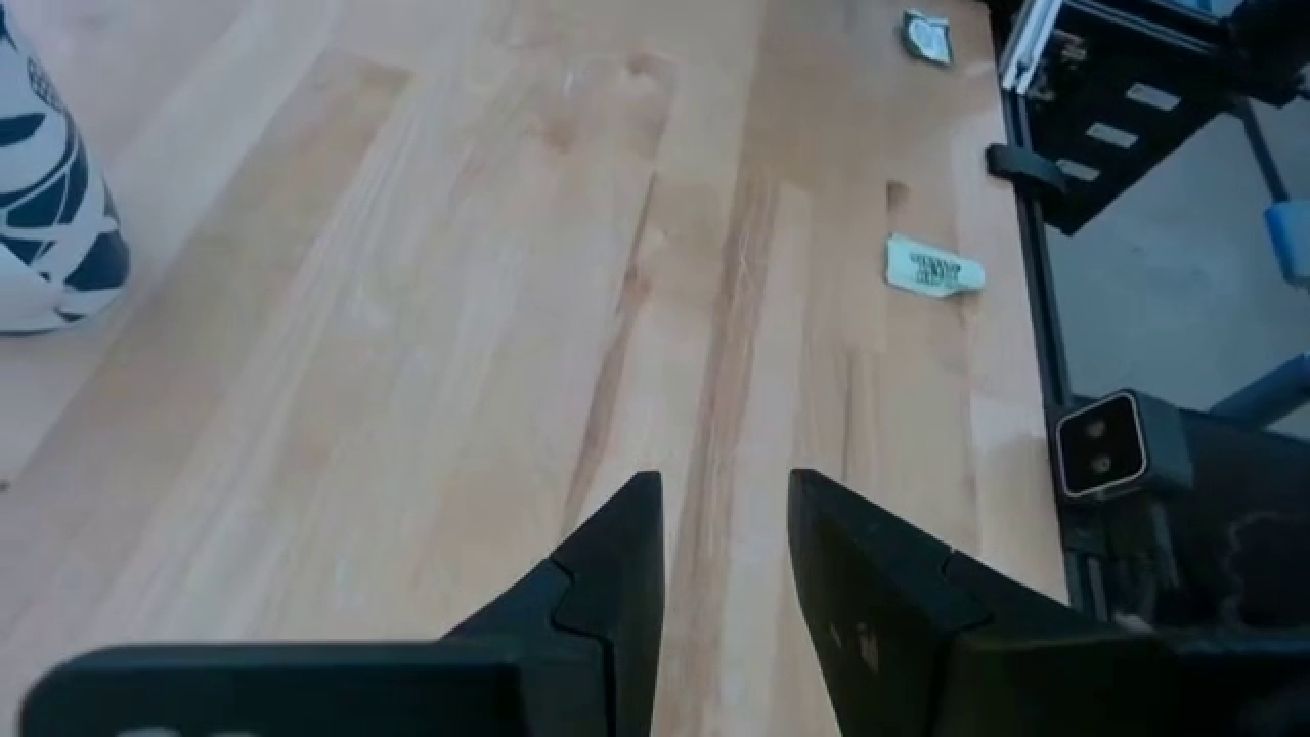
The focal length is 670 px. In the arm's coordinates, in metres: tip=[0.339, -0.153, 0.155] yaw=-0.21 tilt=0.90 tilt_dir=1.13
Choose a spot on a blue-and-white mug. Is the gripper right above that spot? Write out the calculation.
Blue-and-white mug: at (66, 263)
Going straight down, the gripper lands at: (567, 635)
Error right in the image: about -0.192 m
Error up in the image: about 0.113 m
Image right, in the arm's axes = (cos(yaw), sin(yaw)) = (cos(-0.21), sin(-0.21)) = (0.978, -0.208)
Image up, in the arm's axes = (-sin(yaw), cos(yaw)) = (0.208, 0.978)
Move = error right * image right + error up * image up = -0.192 * (0.978, -0.208) + 0.113 * (0.208, 0.978) = (-0.164, 0.150) m
Goal = tip + move = (0.339, -0.153) + (-0.164, 0.150) = (0.175, -0.003) m
Length of the move = sqrt((-0.164)^2 + 0.150^2) = 0.222 m
Lined up (within 0.02 m)? 0.222 >= 0.02, so no
